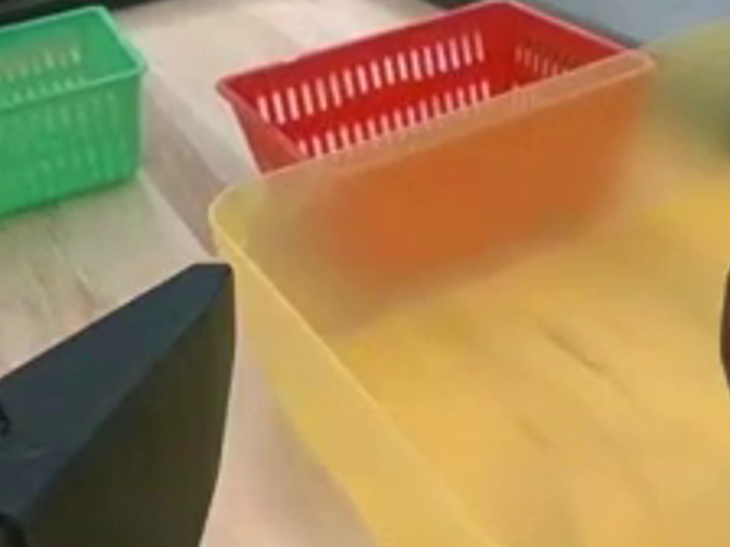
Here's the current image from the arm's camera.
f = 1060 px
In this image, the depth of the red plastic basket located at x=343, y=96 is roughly 18.9 inches.
